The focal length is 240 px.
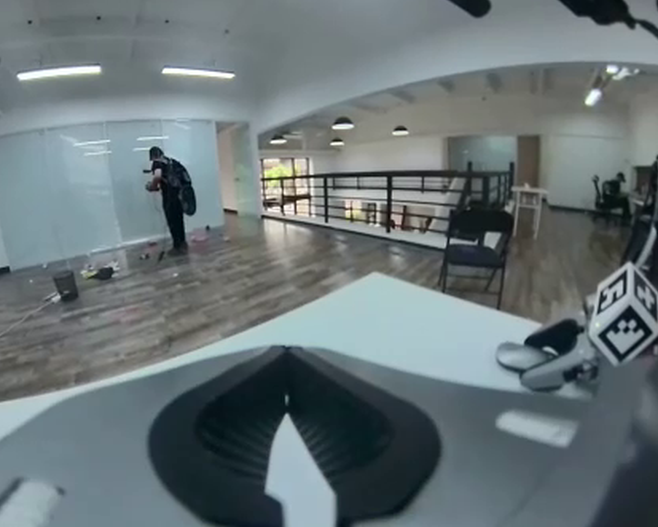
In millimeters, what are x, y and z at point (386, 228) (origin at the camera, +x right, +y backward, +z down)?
(821, -3437, -488)

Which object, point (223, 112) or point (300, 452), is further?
point (223, 112)

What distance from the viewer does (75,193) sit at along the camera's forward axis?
7.852ft

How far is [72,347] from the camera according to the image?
42.48 inches

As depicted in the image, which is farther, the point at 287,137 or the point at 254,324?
the point at 287,137

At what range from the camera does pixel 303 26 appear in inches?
107.58

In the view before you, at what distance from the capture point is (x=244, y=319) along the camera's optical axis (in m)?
1.665

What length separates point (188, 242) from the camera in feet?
11.084

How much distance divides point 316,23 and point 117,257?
479.3 centimetres

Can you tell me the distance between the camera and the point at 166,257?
9.122 feet

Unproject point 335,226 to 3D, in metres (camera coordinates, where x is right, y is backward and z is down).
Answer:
(0.111, -3.935, -0.597)

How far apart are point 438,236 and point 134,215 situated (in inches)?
187.78

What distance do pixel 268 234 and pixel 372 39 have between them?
3.209m

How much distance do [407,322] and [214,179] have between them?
472.0cm

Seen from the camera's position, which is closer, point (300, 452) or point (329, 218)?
point (300, 452)

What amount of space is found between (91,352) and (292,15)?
181.11 inches

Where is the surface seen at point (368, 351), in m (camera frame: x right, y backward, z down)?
(0.062, -0.365, 0.132)

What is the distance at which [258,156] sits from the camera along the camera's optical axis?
15.618 ft

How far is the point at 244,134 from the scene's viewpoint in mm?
4505

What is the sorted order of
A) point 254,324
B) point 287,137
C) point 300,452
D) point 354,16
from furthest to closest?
point 287,137 → point 354,16 → point 254,324 → point 300,452

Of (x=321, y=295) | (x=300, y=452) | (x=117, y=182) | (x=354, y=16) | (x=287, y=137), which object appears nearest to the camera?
(x=300, y=452)

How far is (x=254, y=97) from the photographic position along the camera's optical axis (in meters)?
4.200

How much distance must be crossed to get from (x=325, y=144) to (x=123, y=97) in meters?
4.161
